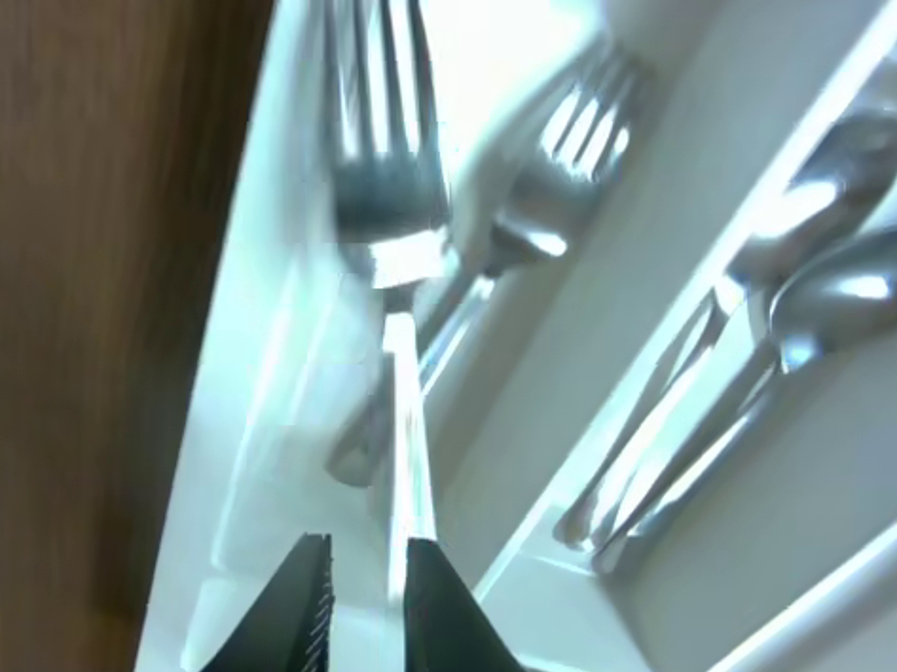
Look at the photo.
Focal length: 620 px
The side-to-side move that centers the gripper on the slim silver metal utensil at 842,183 is 0.129 m right.
In the wrist camera image, pointing straight at the shiny spoon at 884,276 requires the gripper to move up.
The thin metal utensil at 567,173 appears at a camera distance of 0.184 m.
The side-to-side move that centers the gripper on the shiny spoon at 884,276 is 0.158 m right.
In the pointing direction, the distance still to close between the jaws and the slim silver metal utensil at 842,183 is 0.096 m.
Along the tool axis, the shiny spoon at 884,276 sits beyond the tool tip by 0.106 m.
The lateral shift required before the jaws line up with the thin metal utensil at 567,173 is 0.061 m right.
